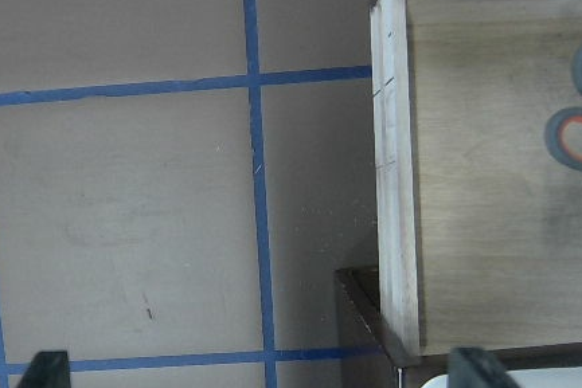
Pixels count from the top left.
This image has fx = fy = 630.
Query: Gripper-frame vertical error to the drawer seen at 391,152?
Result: up: 2.5 centimetres
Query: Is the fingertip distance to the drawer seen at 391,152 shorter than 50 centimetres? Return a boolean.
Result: true
